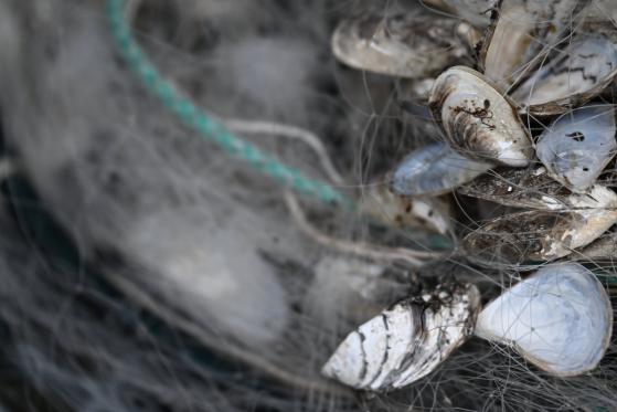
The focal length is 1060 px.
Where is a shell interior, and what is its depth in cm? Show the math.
Position in the image: (552, 319)
Edge pixels: (478, 316), (612, 321)
Size in pixels = sqrt((612 - 478)**2 + (321 - 316)**2) = 134 px
True size ~ 2.1 cm
Distance = focal length * true size / size in pixels = 1060 * 2.1 / 134 = 16.6 cm
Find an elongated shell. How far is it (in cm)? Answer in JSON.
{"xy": [545, 230], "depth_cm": 16.3}
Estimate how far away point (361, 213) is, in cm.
20.3
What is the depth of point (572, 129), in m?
0.162
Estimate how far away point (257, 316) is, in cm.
21.6
